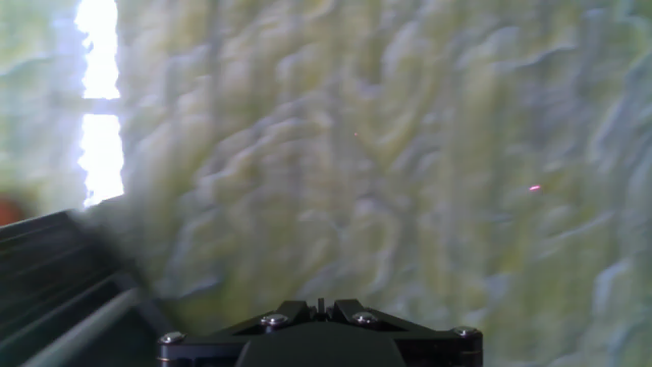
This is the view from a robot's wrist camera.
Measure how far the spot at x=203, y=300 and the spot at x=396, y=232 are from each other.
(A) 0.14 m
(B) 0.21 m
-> (B)
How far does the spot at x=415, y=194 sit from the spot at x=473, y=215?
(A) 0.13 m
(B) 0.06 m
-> (B)
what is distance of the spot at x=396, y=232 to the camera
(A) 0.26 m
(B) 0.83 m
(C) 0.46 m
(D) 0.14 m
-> (C)
